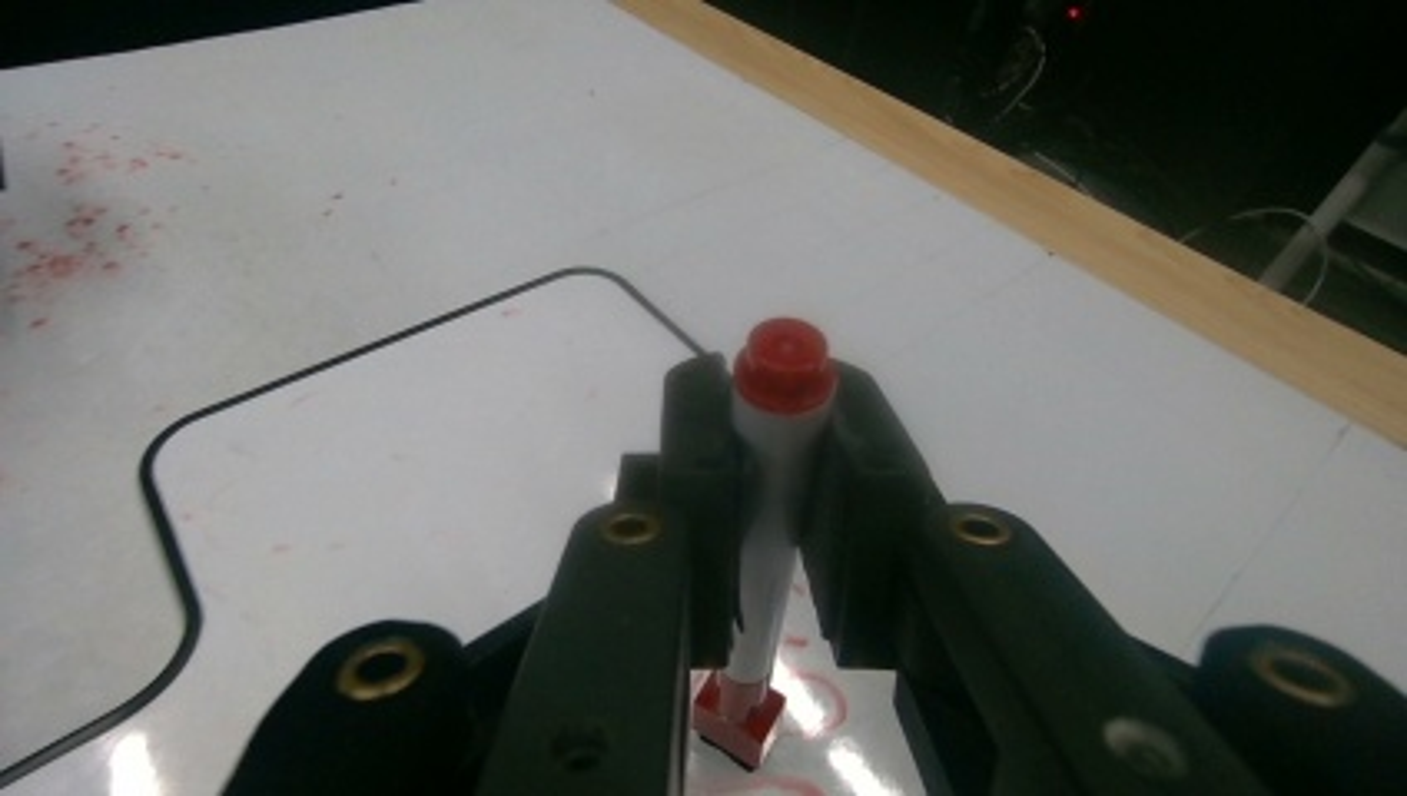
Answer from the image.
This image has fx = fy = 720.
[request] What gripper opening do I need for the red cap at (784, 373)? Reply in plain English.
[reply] My estimate is 11 mm.
